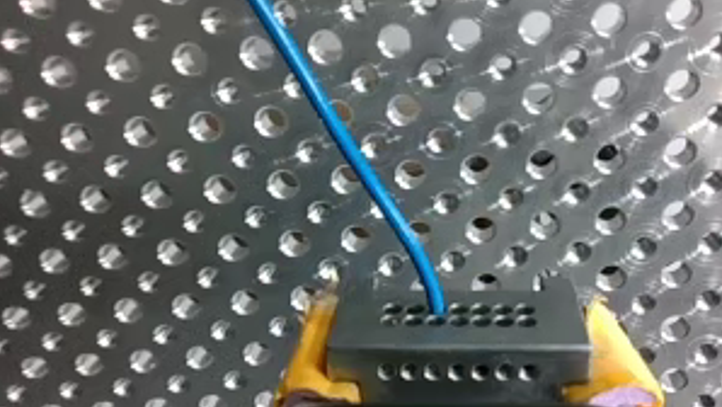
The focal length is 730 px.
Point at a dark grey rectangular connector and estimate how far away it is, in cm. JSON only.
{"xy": [497, 352], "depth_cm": 12.2}
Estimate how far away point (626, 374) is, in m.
0.12
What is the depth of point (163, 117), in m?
0.22
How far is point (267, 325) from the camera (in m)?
0.25
